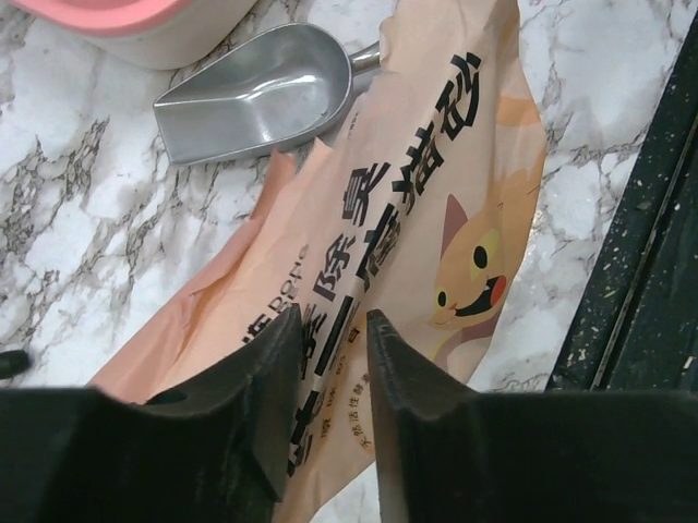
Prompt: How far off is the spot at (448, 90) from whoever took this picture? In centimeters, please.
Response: Depth: 14.1 centimeters.

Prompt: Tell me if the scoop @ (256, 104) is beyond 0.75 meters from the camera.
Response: no

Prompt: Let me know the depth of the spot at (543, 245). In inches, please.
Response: 11.8 inches.

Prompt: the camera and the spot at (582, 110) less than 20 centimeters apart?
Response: no

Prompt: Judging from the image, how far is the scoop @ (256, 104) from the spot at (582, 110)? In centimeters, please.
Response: Approximately 24.4 centimeters.

